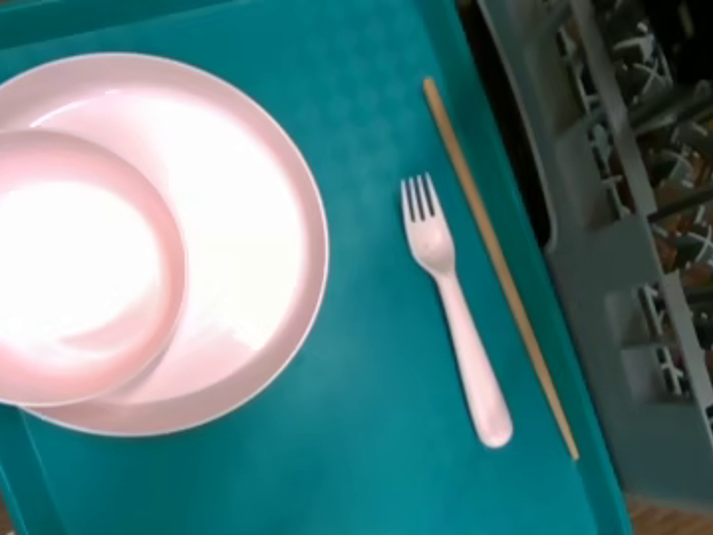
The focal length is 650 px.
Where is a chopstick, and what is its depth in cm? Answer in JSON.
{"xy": [429, 82], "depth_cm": 37.0}
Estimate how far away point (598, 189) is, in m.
0.322
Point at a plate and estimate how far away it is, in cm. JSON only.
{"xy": [138, 102], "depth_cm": 32.3}
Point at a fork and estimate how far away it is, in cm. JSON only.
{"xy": [429, 237], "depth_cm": 36.5}
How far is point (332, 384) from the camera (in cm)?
35.5
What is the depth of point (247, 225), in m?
0.340
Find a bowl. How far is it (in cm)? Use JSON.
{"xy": [32, 247], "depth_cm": 30.9}
